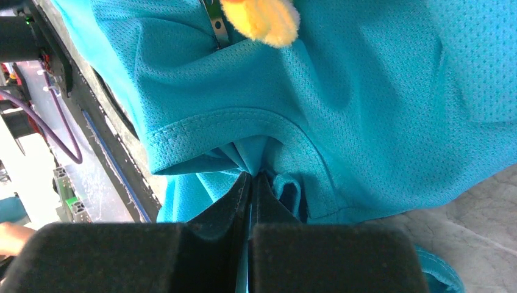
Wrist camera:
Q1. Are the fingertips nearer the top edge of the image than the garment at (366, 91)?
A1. No.

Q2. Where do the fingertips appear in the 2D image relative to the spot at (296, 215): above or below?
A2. Above.

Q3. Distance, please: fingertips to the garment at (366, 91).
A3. Around 0.078 m.

